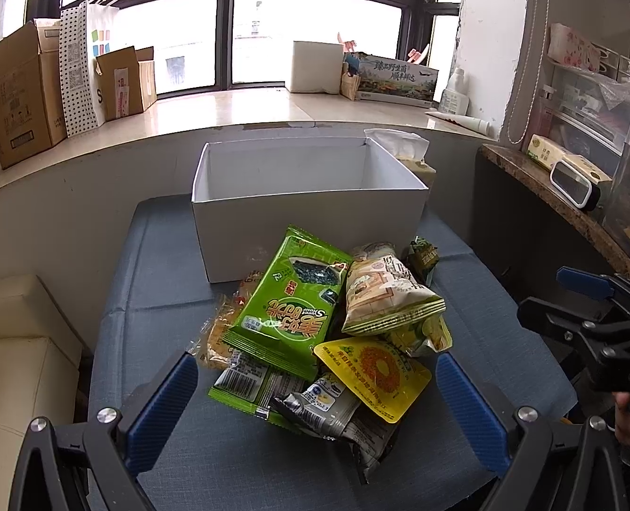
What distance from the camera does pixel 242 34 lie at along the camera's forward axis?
0.788 m

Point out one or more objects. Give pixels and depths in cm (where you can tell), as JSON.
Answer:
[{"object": "blue table", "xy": [154, 310], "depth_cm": 31.4}, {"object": "yellow pouch", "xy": [374, 374], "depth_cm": 22.1}, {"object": "big green seaweed bag", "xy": [291, 300], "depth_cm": 25.1}, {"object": "clock", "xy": [574, 180]}, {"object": "open white box", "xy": [305, 221], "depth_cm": 33.1}, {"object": "beige bag", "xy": [385, 291], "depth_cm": 21.8}]

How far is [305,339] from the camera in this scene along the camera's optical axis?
0.230 meters

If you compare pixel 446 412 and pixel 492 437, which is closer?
pixel 492 437

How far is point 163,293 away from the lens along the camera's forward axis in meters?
0.337

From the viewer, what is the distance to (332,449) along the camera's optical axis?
0.214 m

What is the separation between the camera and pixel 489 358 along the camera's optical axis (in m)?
0.291

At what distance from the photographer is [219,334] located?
274 mm

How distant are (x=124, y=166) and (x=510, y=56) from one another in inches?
39.05

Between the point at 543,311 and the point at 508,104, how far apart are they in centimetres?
77.4

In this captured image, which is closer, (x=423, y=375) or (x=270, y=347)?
(x=270, y=347)

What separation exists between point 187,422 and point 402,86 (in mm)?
1007

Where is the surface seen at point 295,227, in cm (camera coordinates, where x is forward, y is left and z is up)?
(31.0, 2.1, 3.0)

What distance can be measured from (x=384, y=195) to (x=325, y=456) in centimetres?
28.8

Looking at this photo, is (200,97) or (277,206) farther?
(200,97)

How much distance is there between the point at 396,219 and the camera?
1.194 feet

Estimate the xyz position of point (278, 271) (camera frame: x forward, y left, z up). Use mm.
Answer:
(263, 34, -14)

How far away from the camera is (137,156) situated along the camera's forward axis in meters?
0.460
